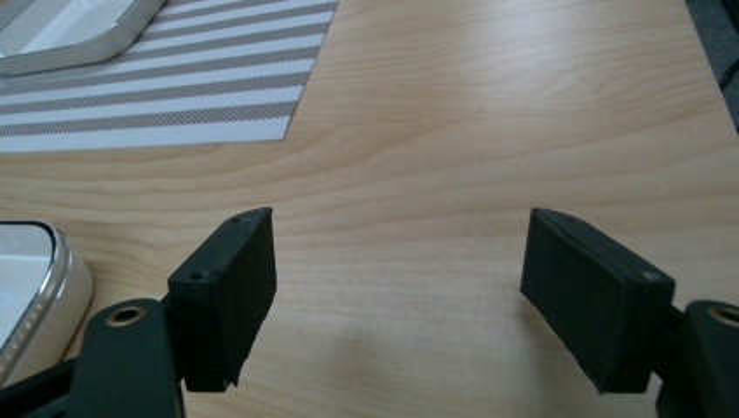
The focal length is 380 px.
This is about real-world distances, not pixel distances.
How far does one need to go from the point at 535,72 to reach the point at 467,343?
0.118 m

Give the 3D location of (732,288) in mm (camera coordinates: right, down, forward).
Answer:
(97, 21, 100)

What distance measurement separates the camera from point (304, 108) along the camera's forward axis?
0.618 feet

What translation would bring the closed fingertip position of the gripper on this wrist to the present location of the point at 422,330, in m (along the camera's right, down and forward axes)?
(0.008, 0.031, 0.003)

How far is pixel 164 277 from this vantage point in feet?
0.503

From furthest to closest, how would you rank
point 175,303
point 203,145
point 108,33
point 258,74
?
1. point 108,33
2. point 258,74
3. point 203,145
4. point 175,303

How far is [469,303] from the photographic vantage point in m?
0.116

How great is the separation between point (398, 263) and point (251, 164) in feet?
0.292

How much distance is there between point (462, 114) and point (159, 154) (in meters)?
0.156

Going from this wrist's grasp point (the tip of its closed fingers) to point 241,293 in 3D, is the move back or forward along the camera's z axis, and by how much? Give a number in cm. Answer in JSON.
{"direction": "back", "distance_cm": 3.5}

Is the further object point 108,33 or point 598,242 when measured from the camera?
point 108,33

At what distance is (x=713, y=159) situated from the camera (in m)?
0.120

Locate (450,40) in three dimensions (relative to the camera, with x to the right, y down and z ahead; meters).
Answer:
(0.040, -0.083, 0.187)

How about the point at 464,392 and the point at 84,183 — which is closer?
the point at 464,392

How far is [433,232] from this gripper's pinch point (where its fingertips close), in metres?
0.024

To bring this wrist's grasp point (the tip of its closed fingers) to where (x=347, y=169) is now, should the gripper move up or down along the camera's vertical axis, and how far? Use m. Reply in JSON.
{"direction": "up", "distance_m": 0.023}

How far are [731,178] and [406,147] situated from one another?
4.14 inches

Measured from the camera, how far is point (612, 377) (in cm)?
6.7

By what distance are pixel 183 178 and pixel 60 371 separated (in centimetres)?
13.4

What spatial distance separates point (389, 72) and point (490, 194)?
8.7 cm

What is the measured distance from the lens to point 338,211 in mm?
148

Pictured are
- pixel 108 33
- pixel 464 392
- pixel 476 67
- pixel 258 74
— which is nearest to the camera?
pixel 464 392

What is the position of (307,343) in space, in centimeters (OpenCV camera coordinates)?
(-2.0, 4.4, 12.3)

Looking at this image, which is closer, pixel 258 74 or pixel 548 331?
pixel 548 331

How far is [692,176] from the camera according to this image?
119mm

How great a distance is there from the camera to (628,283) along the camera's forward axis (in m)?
0.063

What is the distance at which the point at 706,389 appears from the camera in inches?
2.01
